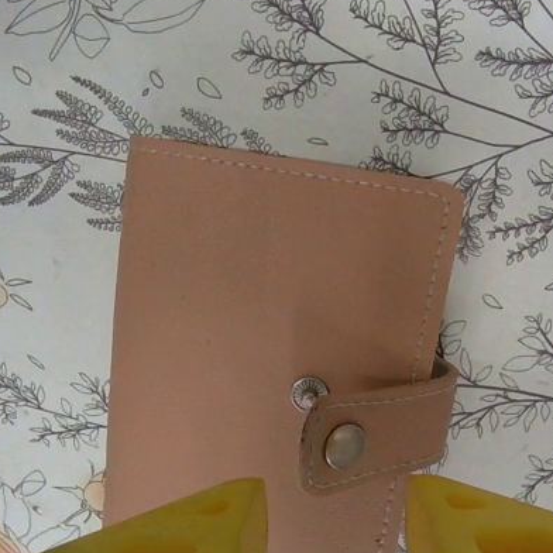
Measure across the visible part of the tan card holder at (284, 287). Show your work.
Physical size ≈ 8.3 cm
Edges: (113, 352), (452, 399)
Size in pixels = sqrt((452 - 113)^2 + (399 - 352)^2) = 342 px
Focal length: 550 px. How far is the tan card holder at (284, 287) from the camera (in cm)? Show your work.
Distance = focal length * physical size / size in pixels = 550 * 8.3 / 342 = 13.3 cm
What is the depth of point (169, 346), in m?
0.13
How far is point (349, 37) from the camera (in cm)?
12.8
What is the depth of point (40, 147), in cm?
14.0
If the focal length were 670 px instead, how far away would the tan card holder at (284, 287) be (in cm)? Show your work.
Distance = focal length * physical size / size in pixels = 670 * 8.3 / 342 = 16.3 cm
